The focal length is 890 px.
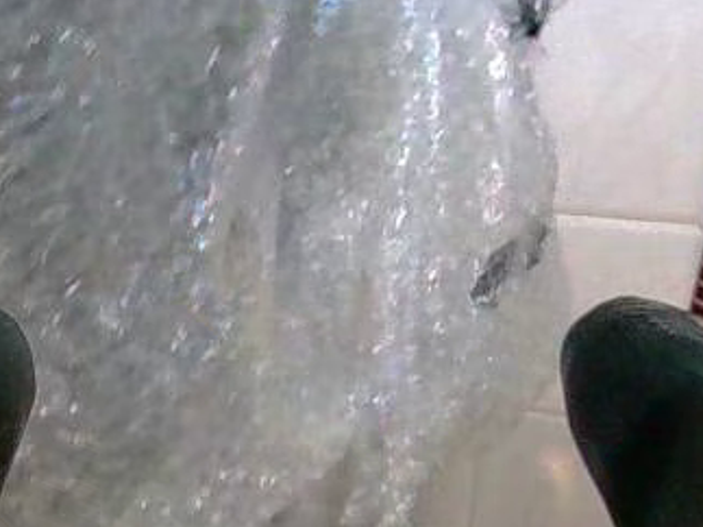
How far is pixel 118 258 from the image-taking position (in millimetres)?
151

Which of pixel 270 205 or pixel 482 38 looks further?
pixel 482 38

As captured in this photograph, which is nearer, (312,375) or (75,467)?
(75,467)

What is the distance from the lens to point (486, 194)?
0.302 meters

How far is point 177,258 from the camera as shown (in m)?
0.166

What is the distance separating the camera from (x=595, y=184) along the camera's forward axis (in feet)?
2.403

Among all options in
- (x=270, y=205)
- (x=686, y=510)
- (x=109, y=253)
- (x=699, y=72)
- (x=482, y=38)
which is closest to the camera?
(x=686, y=510)

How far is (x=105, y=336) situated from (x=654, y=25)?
1.981ft

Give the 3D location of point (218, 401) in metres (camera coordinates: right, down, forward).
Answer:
(-0.029, 0.029, 0.186)

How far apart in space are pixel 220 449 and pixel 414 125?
0.120m

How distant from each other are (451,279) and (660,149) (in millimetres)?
472

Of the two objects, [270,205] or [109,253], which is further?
[270,205]

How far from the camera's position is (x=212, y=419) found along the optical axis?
0.608ft

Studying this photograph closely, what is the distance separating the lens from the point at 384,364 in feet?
0.867

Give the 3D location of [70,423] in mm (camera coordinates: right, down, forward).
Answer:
(-49, 28, 149)

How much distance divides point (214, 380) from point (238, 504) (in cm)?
3.2

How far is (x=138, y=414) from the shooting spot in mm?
163

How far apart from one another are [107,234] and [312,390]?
3.71 inches

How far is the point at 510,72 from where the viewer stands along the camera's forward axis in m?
0.302

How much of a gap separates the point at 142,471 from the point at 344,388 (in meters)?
0.087

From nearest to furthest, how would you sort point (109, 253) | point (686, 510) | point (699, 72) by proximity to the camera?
point (686, 510)
point (109, 253)
point (699, 72)

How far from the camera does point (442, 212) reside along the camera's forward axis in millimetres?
284

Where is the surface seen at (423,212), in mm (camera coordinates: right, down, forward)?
(21, -15, 274)
